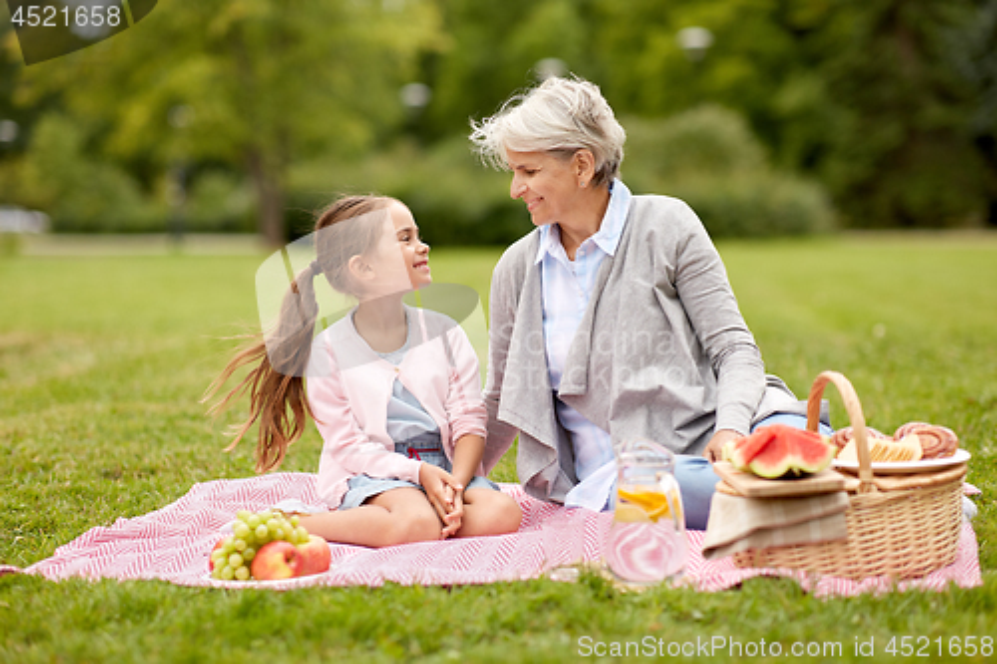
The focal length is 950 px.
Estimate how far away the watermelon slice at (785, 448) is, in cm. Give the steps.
Edges: (722, 451), (835, 451)
Actual span ≈ 33.4 cm
Span in pixels = 835 − 722 = 113 px
Depth = focal length × actual span / span in pixels = 950 × 33.4 / 113 = 280.8 cm
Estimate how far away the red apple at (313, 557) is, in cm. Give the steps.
Edges: (312, 534), (312, 575)
Actual span ≈ 13.4 cm
Span in pixels = 575 − 534 = 41 px
Depth = focal length × actual span / span in pixels = 950 × 13.4 / 41 = 310.5 cm
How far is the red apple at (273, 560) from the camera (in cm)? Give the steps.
Edges: (250, 566), (302, 566)
Actual span ≈ 17.0 cm
Span in pixels = 302 − 250 = 52 px
Depth = focal length × actual span / span in pixels = 950 × 17.0 / 52 = 310.6 cm
